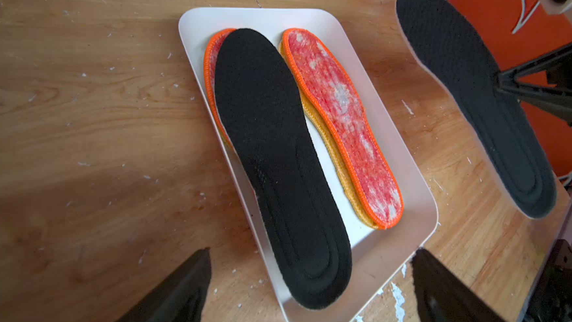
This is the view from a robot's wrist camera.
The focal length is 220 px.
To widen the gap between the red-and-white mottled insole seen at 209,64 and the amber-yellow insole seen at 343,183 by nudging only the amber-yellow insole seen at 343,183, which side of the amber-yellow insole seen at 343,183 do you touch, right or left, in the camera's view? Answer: left
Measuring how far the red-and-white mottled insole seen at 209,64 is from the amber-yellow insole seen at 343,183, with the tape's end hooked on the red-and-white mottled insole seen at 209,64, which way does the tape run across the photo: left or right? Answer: right
